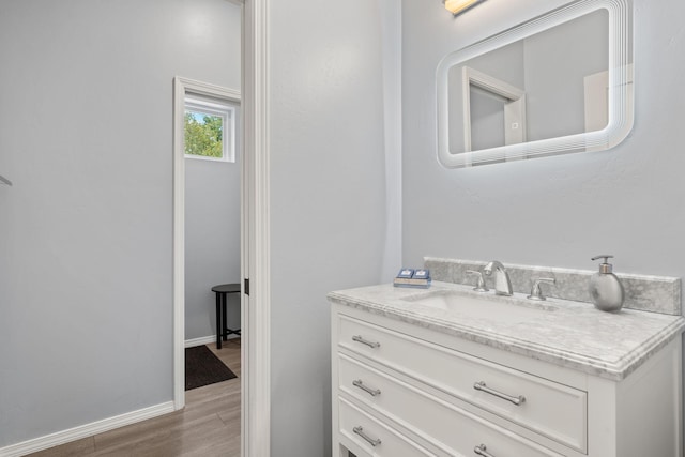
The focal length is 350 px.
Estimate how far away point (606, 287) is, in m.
1.03
